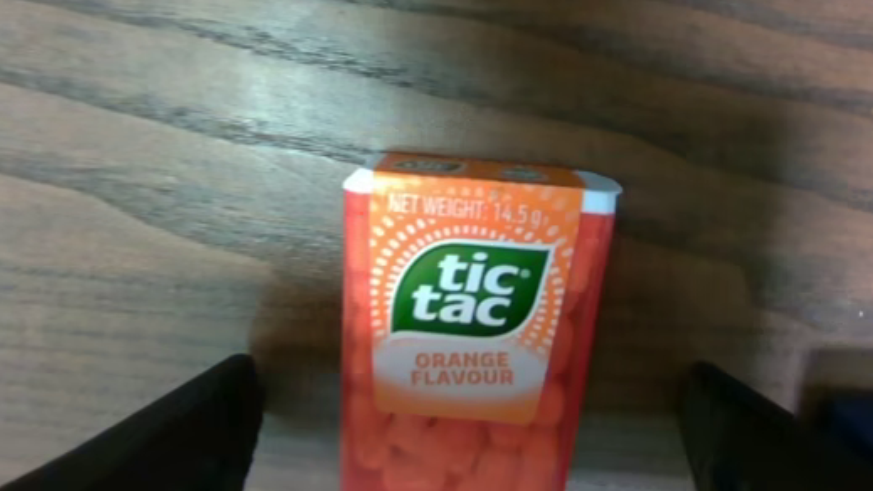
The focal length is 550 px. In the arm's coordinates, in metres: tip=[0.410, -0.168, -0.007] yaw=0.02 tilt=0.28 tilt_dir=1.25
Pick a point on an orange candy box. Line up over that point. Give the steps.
Orange candy box: at (475, 308)
Going straight down, the gripper lands at: (460, 394)
Error right in the picture ≈ 0.002 m
Error up in the picture ≈ 0.022 m
Picture right, in the arm's axes = (cos(yaw), sin(yaw)) = (cos(0.02), sin(0.02)) = (1.000, 0.020)
Picture up, in the arm's axes = (-sin(yaw), cos(yaw)) = (-0.020, 1.000)
Move = error right × picture right + error up × picture up = 0.002 × (1.000, 0.020) + 0.022 × (-0.020, 1.000) = (0.002, 0.022) m
Goal = tip + move = (0.410, -0.168) + (0.002, 0.022) = (0.412, -0.146) m
Length of the move = √(0.002² + 0.022²) = 0.022 m
Lined up before the move (within 0.02 m)? 0.022 ≥ 0.02, so no
